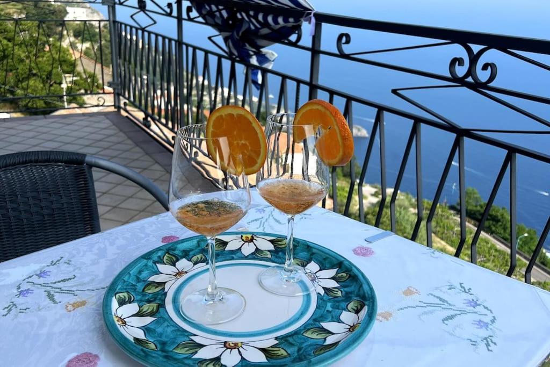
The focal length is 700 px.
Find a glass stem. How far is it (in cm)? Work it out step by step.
Location: (211, 273)
Edges: (211, 236), (212, 301)
Size in the image = √((212 − 211)² + (301 − 236)²) = 65 px
Real size ≈ 6.6 cm
Depth = focal length × real size / size in the image = 700 × 6.6 / 65 = 71.1 cm
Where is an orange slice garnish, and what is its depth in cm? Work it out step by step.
Location: (237, 139)
Edges: (219, 107), (255, 172)
Size in the image = √((255 − 219)² + (172 − 107)²) = 74 px
Real size ≈ 7.8 cm
Depth = focal length × real size / size in the image = 700 × 7.8 / 74 = 73.8 cm
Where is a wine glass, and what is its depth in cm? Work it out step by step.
Location: (208, 211)
Edges: (201, 123), (214, 323)
Size in the image = √((214 − 201)² + (323 − 123)²) = 200 px
Real size ≈ 19.9 cm
Depth = focal length × real size / size in the image = 700 × 19.9 / 200 = 69.6 cm
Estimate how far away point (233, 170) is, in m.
0.688
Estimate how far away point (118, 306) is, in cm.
69.5
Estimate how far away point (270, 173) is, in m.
0.759
